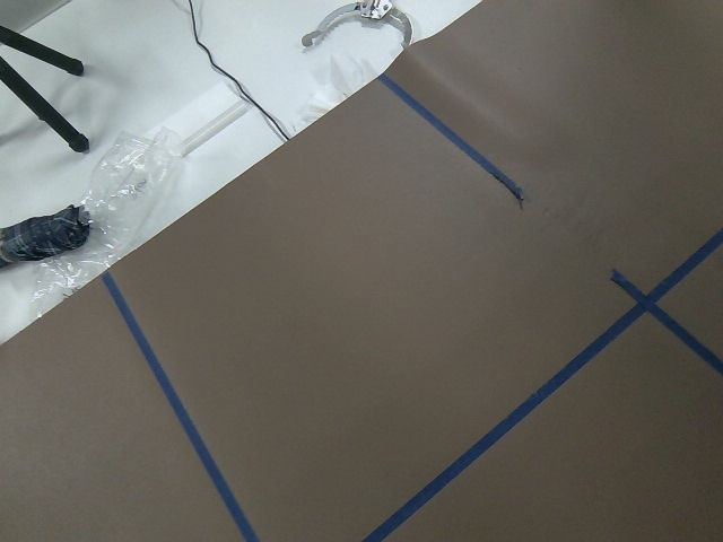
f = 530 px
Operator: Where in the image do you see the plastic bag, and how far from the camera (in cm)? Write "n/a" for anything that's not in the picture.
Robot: (123, 192), 75.5 cm
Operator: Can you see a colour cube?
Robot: No.
